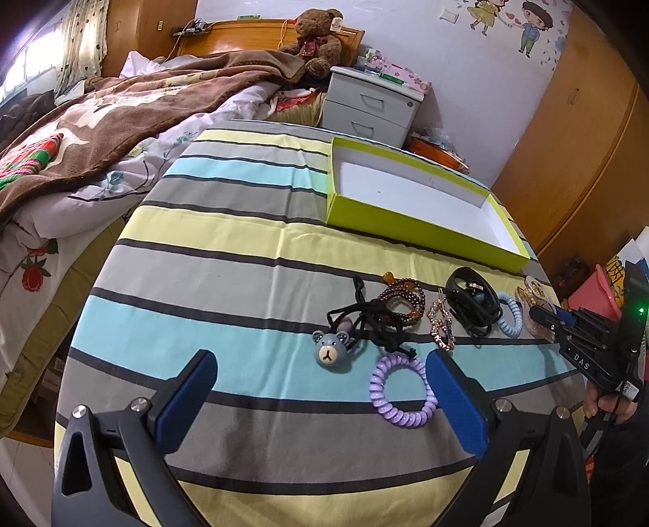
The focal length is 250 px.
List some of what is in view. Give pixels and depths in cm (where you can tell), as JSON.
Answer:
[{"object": "pink bin", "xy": [592, 290]}, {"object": "bear charm", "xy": [329, 349], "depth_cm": 14.2}, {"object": "brown blanket", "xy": [101, 117]}, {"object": "purple coil", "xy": [399, 389], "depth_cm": 15.0}, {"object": "striped tablecloth", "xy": [227, 260], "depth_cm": 18.0}, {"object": "grey nightstand", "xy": [373, 105], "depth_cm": 84.1}]

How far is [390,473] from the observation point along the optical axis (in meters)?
0.113

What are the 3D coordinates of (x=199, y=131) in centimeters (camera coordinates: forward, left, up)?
(43.1, 26.7, 32.4)

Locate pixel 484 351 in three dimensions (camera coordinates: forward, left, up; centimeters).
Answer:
(18.4, -14.9, -6.6)

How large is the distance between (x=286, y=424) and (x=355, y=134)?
112.7cm

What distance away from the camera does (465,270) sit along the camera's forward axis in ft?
0.728

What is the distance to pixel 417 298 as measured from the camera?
0.196m

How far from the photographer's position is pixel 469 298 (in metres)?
0.191

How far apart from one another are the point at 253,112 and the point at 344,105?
496mm

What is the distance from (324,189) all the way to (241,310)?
16.6cm

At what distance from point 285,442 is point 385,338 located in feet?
0.301

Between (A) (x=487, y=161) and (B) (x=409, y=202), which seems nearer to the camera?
(B) (x=409, y=202)

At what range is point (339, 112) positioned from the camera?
35.91 inches

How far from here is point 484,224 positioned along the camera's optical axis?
0.322 metres

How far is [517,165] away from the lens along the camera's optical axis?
90.4cm

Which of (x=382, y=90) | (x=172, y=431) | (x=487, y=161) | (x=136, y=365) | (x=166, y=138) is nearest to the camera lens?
(x=172, y=431)

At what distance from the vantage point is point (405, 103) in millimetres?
786

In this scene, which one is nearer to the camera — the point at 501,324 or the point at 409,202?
the point at 501,324
